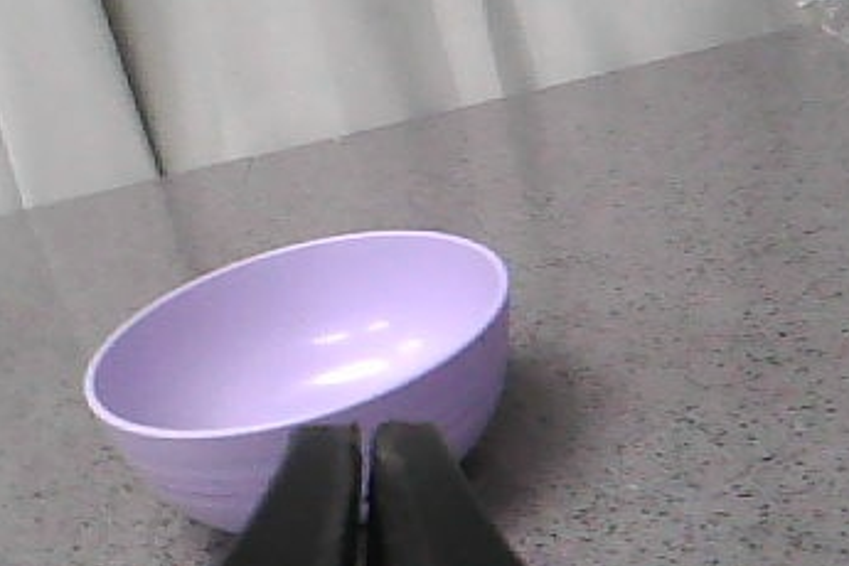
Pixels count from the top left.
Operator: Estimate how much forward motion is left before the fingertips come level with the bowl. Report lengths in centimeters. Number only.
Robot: 28.0
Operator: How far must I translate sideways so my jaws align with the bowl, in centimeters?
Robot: 2.0 to the left
